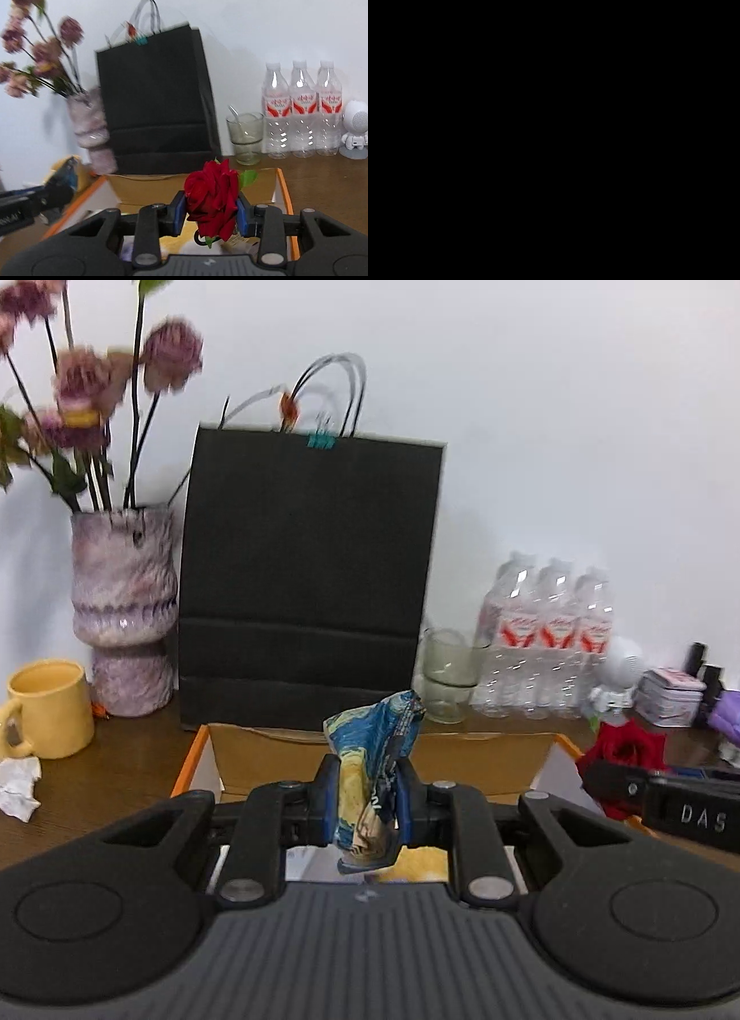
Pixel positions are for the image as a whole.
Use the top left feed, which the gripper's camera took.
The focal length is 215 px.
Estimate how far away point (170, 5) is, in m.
0.454
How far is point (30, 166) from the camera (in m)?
0.845
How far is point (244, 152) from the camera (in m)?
0.506
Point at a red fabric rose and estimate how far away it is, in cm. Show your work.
Location: (213, 197)
Edge pixels: (185, 194), (236, 201)
Size in the image = √((236 - 185)² + (201 - 194)²) = 51 px
Real size ≈ 2.9 cm
Depth = focal length × real size / size in the image = 215 × 2.9 / 51 = 12.2 cm
